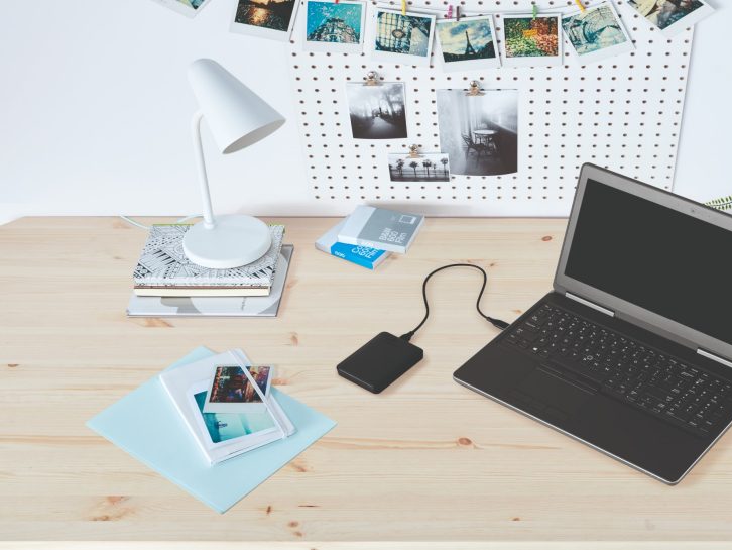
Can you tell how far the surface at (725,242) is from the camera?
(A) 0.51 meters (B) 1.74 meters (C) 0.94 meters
B
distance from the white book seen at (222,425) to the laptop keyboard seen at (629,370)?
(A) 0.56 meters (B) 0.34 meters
A
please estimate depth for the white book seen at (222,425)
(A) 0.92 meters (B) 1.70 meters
B
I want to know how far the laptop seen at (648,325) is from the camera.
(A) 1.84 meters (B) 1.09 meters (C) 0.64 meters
A
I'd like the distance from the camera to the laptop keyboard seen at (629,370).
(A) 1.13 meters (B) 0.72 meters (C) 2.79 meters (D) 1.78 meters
D
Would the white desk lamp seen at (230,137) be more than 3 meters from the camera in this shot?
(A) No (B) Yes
A
